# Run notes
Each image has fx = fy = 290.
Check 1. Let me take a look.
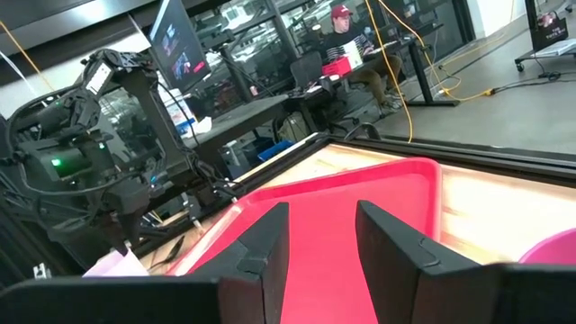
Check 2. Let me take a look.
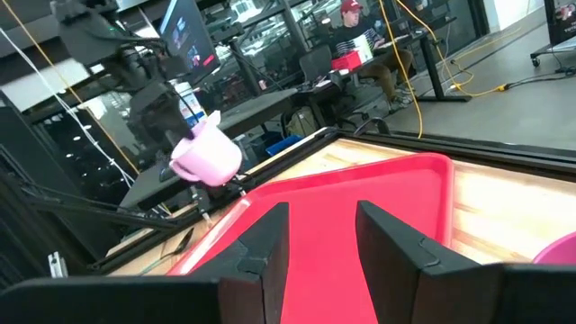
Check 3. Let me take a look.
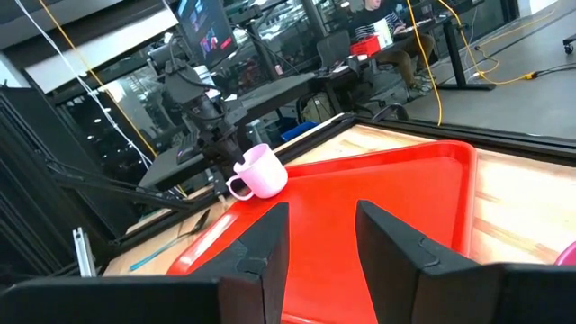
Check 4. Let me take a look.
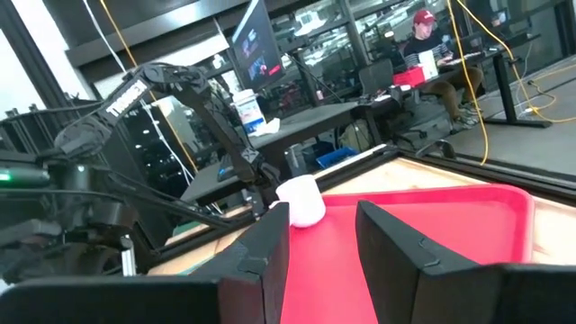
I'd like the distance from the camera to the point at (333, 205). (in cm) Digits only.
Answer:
65.8
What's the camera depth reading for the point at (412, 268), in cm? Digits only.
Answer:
6.1
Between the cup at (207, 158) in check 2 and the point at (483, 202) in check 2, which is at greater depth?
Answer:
cup at (207, 158) in check 2
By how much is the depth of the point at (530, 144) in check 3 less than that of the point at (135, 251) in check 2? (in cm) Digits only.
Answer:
33.2
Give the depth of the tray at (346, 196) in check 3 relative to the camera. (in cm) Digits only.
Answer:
49.3
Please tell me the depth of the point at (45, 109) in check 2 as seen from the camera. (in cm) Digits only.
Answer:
281.8
